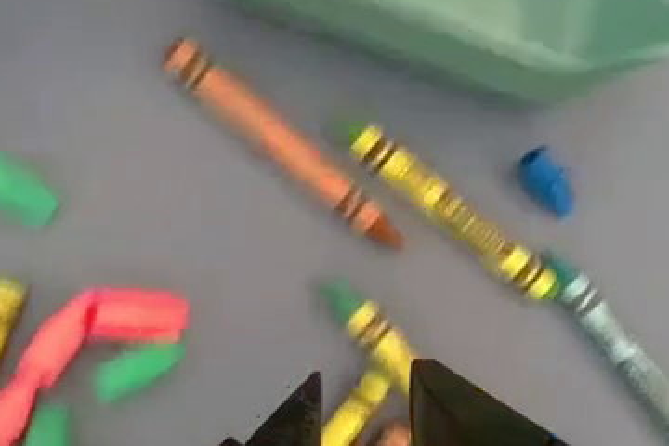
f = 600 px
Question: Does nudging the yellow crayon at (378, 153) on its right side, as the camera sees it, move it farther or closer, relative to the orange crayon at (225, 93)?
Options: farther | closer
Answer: closer

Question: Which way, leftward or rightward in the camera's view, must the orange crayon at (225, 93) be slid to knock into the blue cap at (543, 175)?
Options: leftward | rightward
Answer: rightward

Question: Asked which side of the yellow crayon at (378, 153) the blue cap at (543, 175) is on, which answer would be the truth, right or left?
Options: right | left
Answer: right

